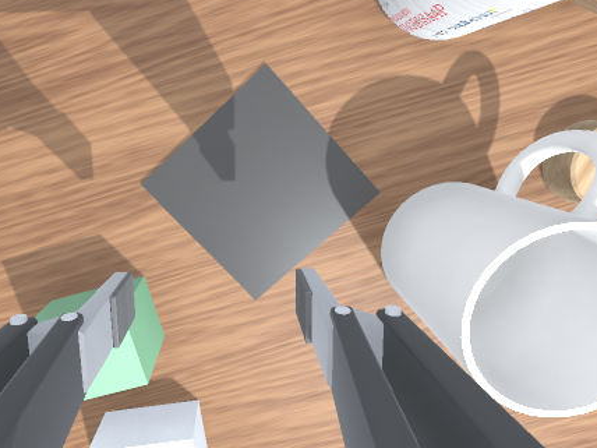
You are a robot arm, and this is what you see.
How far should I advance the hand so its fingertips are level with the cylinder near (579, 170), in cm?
5.1 cm.
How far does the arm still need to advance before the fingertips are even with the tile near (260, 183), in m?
About 0.074 m along the axis.
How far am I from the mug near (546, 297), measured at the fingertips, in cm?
17.5 cm away.
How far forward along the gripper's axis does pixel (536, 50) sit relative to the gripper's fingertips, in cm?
Roughly 7.3 cm.
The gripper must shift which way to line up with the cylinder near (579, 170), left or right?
Right, that's it.
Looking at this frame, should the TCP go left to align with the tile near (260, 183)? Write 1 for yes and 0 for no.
0
